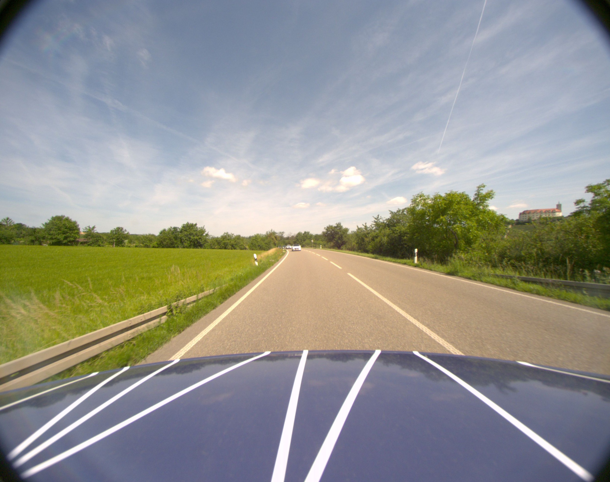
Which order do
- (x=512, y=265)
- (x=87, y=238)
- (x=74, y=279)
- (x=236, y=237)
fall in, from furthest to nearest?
(x=236, y=237) → (x=87, y=238) → (x=74, y=279) → (x=512, y=265)

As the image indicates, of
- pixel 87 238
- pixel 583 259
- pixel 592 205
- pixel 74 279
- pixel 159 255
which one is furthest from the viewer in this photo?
pixel 87 238

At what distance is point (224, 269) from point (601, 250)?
2411 centimetres

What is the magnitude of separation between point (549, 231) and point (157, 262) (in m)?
32.6

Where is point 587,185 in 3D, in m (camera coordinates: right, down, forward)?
(25.79, -5.27, 19.61)

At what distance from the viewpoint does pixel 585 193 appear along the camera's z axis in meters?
19.6

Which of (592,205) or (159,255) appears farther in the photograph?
(159,255)

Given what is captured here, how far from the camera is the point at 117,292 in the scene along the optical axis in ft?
37.5

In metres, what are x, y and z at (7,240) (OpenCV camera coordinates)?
(-67.70, -0.61, 48.52)

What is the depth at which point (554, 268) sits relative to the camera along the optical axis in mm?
8344

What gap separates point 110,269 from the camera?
19.3m

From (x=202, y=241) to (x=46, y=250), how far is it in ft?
127

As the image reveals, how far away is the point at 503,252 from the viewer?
1069 cm

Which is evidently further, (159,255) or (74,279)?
(159,255)

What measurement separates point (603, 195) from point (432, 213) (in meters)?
18.1

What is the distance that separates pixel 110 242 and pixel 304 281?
8750cm

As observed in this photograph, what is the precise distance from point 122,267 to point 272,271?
17.3m

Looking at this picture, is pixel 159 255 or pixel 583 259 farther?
pixel 159 255

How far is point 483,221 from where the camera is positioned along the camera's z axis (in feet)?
43.8

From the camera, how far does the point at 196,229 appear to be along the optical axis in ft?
236

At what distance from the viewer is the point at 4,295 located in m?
10.6

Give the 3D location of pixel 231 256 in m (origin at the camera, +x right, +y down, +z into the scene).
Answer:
(-12.80, 2.24, 36.73)

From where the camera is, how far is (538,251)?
30.5 feet
